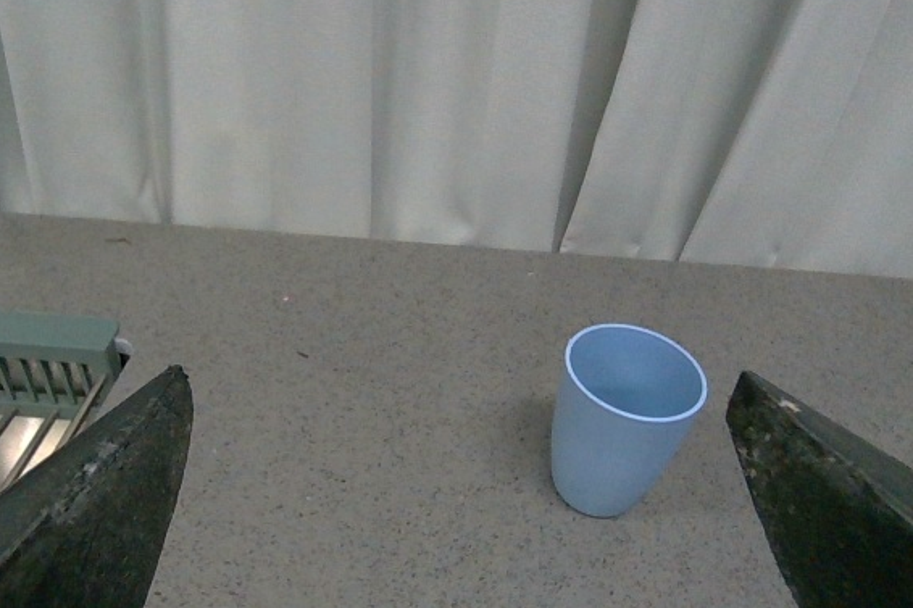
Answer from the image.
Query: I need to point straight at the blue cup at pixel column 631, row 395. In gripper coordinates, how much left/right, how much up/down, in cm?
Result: 14.4 centimetres to the right / 20.8 centimetres down
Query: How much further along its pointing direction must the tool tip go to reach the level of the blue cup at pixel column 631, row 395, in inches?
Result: ~9.6 inches
